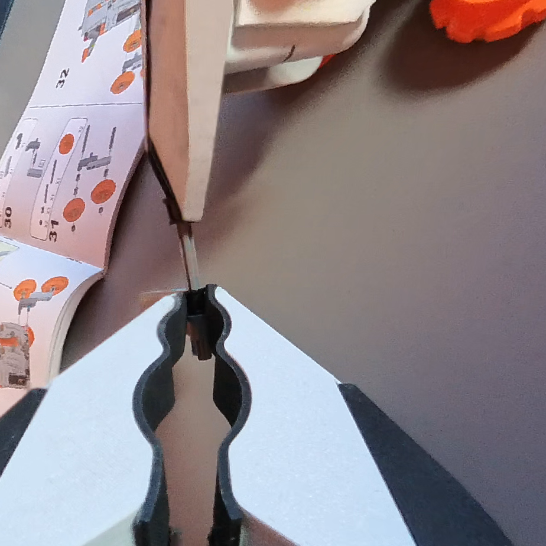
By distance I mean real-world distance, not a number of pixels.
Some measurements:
[request] Tell me the distance between pixel (172, 104) and pixel (133, 380). A rough figure will do.
[reply] 7 centimeters
[request] What depth would a depth sensor at the camera report for pixel (38, 156)? A rough figure will do.
[reply] 27 centimeters
[request] how far away is pixel (534, 125) from the camera in this shot
A rough figure will do.
[reply] 16 centimeters
